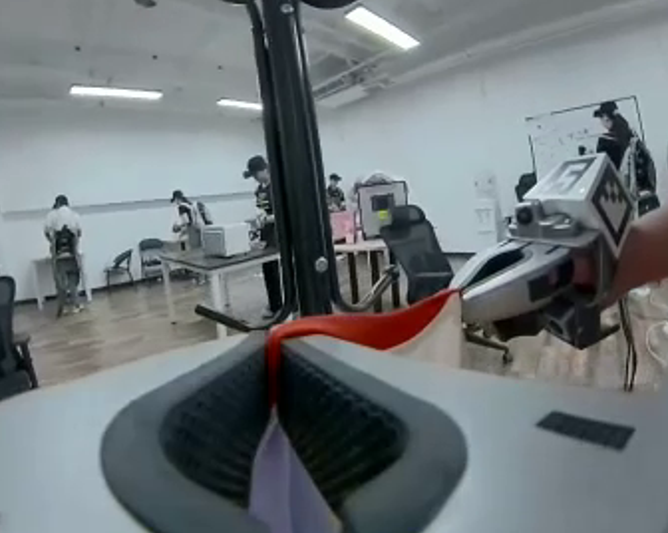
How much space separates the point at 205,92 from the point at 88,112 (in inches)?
78.84

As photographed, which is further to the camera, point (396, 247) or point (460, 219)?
point (460, 219)

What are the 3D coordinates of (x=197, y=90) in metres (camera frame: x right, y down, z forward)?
(-2.188, -2.872, 3.979)

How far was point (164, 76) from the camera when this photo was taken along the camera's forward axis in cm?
328.4

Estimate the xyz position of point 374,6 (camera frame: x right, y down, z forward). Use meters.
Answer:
(0.698, -3.199, 2.937)

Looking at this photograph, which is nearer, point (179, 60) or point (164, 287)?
point (179, 60)

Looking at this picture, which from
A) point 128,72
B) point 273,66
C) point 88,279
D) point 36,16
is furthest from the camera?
point 88,279

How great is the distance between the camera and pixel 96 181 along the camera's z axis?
3.49 m

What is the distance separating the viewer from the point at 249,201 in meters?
5.68

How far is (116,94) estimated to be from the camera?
2.53m

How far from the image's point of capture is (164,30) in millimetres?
2362

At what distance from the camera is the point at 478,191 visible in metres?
3.98

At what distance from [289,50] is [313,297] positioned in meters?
0.23

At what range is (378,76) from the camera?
13.140 feet

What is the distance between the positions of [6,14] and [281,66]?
3838mm

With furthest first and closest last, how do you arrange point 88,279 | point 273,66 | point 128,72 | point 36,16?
point 88,279 → point 128,72 → point 36,16 → point 273,66

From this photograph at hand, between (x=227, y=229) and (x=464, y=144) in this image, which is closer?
(x=227, y=229)

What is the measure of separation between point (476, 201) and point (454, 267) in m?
0.96

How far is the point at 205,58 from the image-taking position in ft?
10.57

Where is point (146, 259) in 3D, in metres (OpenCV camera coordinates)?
(-3.042, 0.005, 4.319)

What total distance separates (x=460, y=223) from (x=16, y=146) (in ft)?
21.36

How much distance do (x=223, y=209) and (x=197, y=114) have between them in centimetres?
190.2

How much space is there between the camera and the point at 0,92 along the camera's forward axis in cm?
196.4
